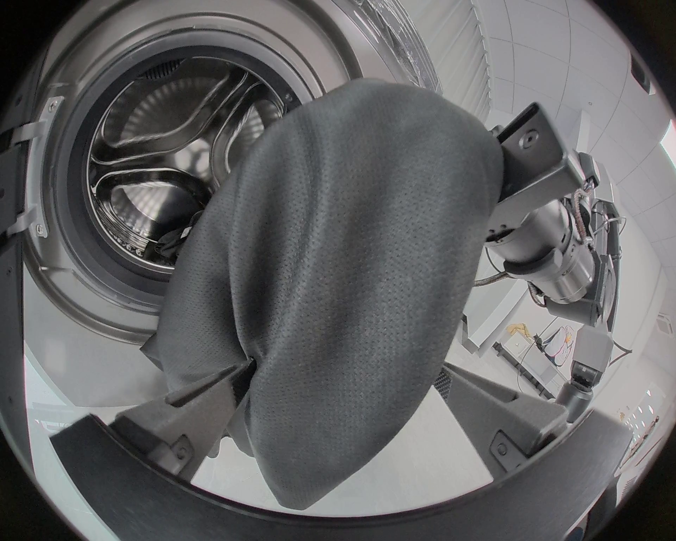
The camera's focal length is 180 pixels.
the point at (185, 229) observed depth	27 cm
Euclidean distance the point at (426, 415) to the point at (170, 256)	92 cm
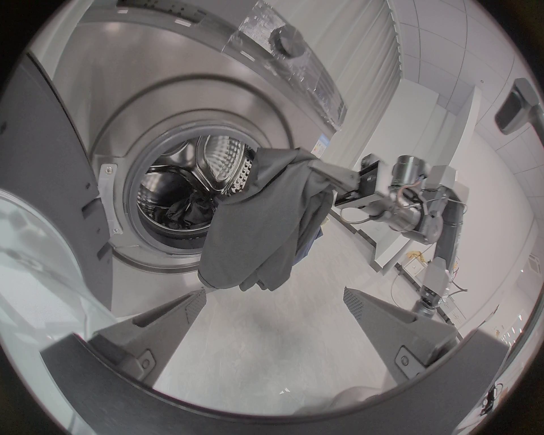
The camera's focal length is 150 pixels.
the point at (162, 191) observed depth	48 cm
Euclidean distance the point at (181, 283) to the garment located at (257, 217)	39 cm
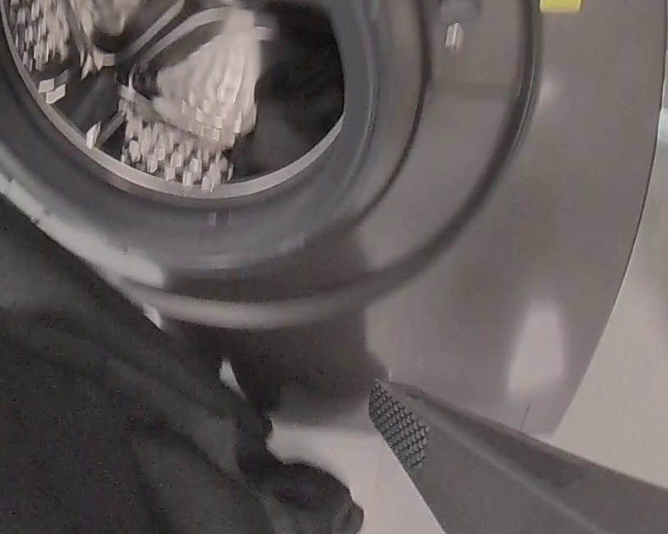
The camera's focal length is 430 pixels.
the point at (260, 207) observed depth	34 cm
Euclidean distance the point at (332, 246) to the point at (461, 57)	15 cm
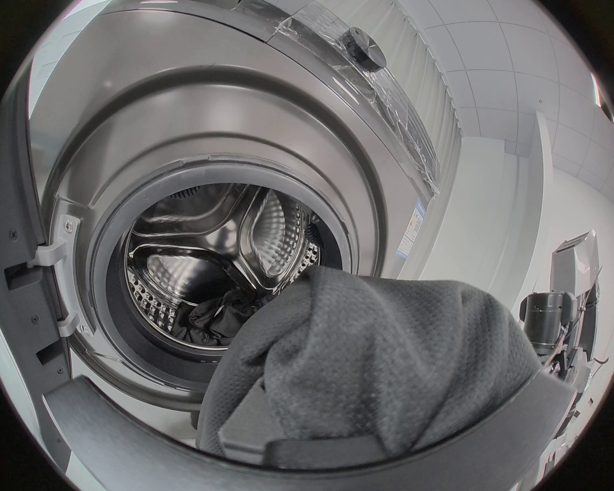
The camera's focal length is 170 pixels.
the drum located at (212, 255) observed depth	40 cm
Euclidean distance the point at (262, 281) to the drum located at (212, 255)	17 cm
